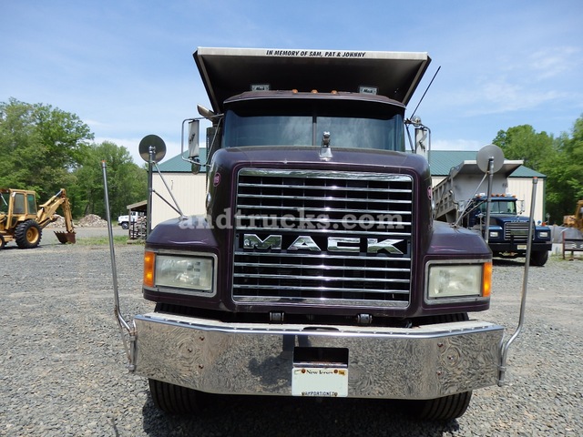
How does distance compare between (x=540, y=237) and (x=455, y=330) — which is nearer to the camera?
(x=455, y=330)

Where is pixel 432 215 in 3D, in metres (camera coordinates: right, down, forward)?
(0.96, -0.02, 2.94)

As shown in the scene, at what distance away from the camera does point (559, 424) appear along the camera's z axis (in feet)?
10.4

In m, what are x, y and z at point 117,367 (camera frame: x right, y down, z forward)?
(-1.68, 1.44, 4.18)

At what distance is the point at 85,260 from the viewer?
14.2 meters

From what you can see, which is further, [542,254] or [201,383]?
[542,254]

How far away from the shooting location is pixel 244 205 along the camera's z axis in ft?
8.89

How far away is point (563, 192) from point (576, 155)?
6688mm

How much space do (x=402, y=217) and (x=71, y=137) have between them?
6057 cm

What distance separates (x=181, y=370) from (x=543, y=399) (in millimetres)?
3031

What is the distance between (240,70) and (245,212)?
2515 mm

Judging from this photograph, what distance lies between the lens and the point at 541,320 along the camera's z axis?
6605 millimetres

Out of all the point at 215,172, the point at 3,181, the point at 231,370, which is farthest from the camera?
the point at 3,181

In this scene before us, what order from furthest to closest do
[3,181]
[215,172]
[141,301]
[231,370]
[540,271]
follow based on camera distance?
[3,181] > [540,271] > [141,301] > [215,172] > [231,370]

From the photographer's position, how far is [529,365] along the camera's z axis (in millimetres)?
4473

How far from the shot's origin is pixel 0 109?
50500mm

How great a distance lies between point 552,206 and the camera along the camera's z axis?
182ft

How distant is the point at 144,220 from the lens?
28000 mm

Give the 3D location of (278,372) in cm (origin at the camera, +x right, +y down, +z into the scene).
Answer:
(-7, 86, 241)

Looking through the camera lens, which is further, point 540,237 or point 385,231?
point 540,237

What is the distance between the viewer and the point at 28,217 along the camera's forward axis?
19.5 metres

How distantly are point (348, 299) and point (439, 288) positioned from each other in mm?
599

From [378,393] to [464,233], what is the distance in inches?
48.5
